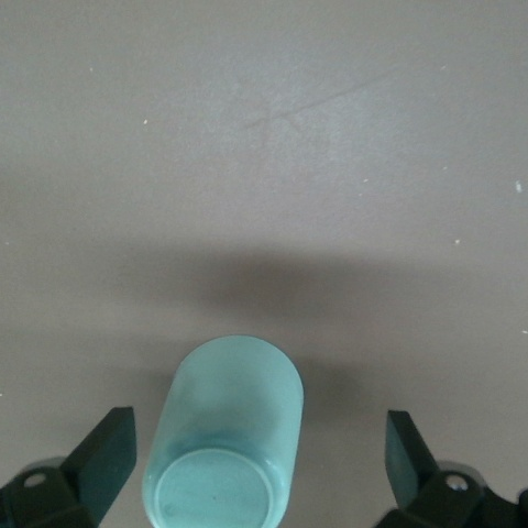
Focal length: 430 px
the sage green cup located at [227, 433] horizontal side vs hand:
left
